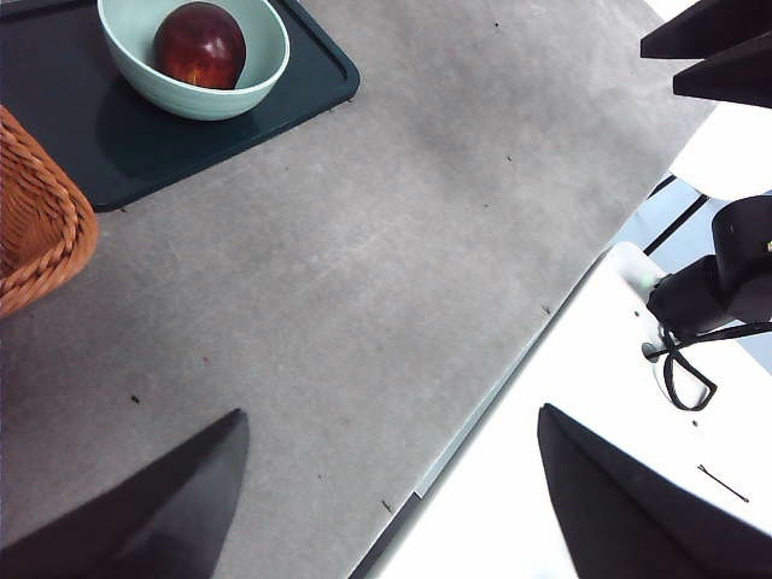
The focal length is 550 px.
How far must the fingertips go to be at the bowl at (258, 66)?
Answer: ~358 millimetres
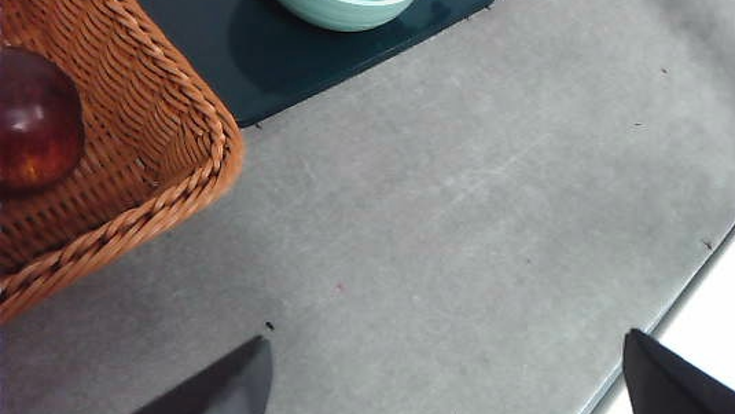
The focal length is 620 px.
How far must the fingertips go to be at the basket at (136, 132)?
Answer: ~271 millimetres
